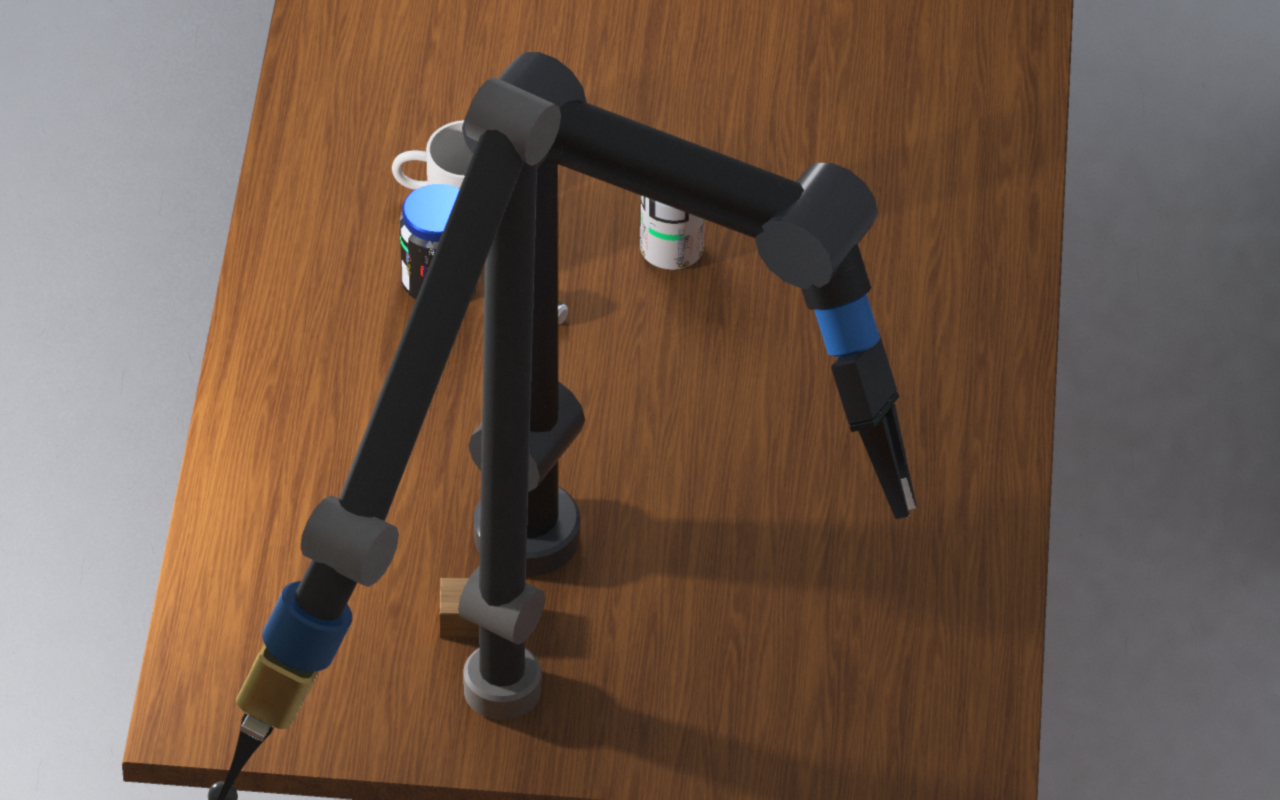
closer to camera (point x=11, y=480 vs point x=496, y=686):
Point x=496, y=686.
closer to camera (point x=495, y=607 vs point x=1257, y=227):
Point x=495, y=607.
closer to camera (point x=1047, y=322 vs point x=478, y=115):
Point x=478, y=115.
